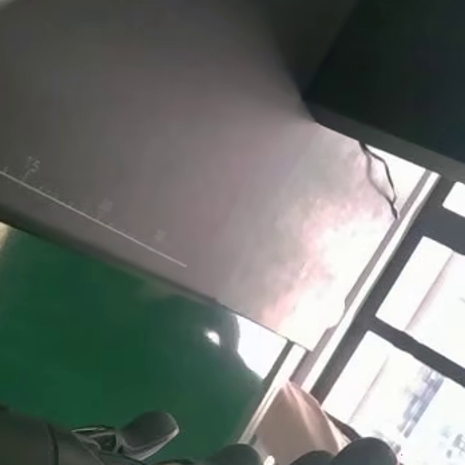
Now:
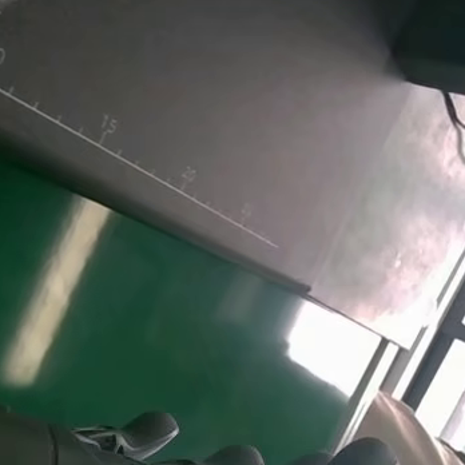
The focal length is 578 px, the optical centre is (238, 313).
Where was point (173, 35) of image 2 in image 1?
[95, 87]
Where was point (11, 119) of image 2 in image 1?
out of view
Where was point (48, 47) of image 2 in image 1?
out of view
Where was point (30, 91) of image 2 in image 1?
out of view
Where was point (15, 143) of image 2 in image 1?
out of view
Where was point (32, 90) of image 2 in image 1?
out of view
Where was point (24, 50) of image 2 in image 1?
out of view
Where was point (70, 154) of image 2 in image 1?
out of view
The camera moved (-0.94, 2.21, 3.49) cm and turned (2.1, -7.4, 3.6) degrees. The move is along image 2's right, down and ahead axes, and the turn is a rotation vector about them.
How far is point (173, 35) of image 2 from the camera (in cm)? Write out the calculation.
Same point in image 1: (95, 87)
Lens distortion: small
Without the rotation = (95, 87) rotated by (-2.1, 7.4, -3.6) degrees = (161, 123)
Disparity in y = 123 − 35 = 88 px
Pixels from centre = 123 − 313 = -190 px
Depth = (focal length × move down − pixels from centre × move ahead) / disparity = (578 × 2.21 − (-190) × 3.49) / 88 = (1277.38 − (-663.1)) / 88 = 1940.48 / 88 = 22.1 cm
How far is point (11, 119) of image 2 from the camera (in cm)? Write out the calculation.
Same point in image 1: out of view, so can't triangulate
Estimated depth ≈ 18.7 cm
